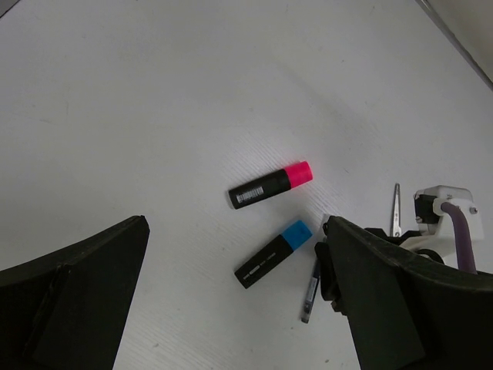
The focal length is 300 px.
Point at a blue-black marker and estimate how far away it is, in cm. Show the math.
Location: (296, 234)
Edges: (239, 281), (306, 226)
Apparent size = √((306 − 239)² + (281 − 226)²) = 87 px
True size ≈ 10.3 cm
Distance = focal length × true size ÷ apparent size = 300 × 10.3 ÷ 87 = 35.5 cm
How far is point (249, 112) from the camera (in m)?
0.365
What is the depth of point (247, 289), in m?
0.362
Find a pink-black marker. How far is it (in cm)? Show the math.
Location: (280, 181)
Edges: (231, 200), (310, 169)
Apparent size = √((310 − 231)² + (200 − 169)²) = 85 px
True size ≈ 10.4 cm
Distance = focal length × true size ÷ apparent size = 300 × 10.4 ÷ 85 = 36.7 cm
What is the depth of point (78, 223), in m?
0.313
